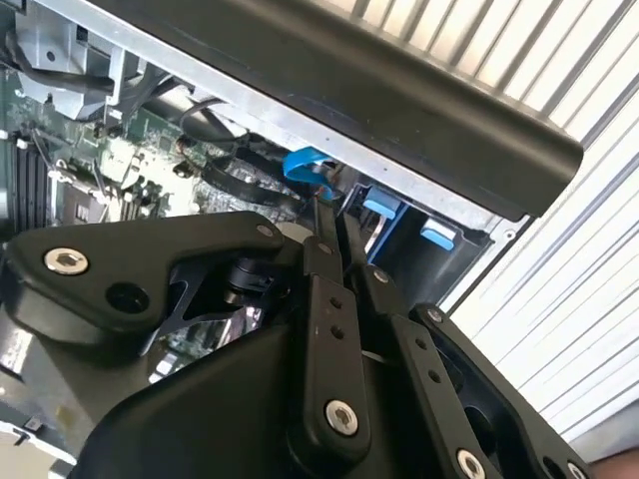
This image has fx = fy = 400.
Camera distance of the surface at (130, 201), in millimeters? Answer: 385 mm or so.
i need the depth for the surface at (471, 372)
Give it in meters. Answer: Looks like 0.101 m.
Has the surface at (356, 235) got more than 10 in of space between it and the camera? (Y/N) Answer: N
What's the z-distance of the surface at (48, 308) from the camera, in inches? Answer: It's roughly 2.5 in from the lens.
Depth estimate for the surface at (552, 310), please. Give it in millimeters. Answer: Approximately 372 mm.
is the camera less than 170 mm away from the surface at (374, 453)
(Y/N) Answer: Y
